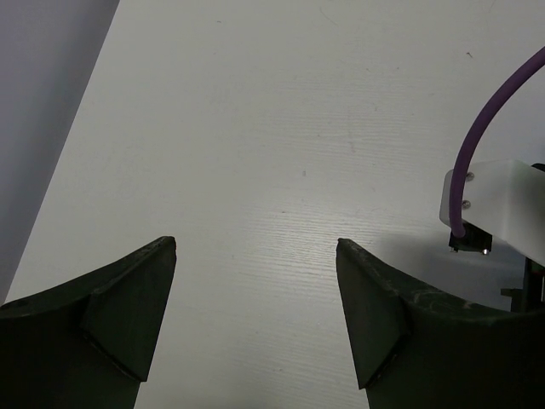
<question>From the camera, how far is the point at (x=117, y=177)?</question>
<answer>about 420 millimeters</answer>
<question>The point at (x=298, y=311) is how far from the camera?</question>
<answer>about 339 millimeters</answer>
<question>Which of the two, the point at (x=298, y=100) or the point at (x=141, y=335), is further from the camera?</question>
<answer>the point at (x=298, y=100)</answer>
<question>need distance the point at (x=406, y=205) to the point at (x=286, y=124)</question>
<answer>about 169 millimeters</answer>
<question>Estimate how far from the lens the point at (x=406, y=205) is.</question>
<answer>about 360 millimeters</answer>
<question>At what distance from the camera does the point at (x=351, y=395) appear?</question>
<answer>about 310 millimeters</answer>
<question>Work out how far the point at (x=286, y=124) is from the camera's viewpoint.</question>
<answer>about 412 millimeters</answer>
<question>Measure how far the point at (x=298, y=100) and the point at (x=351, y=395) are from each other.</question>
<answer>about 333 millimeters</answer>
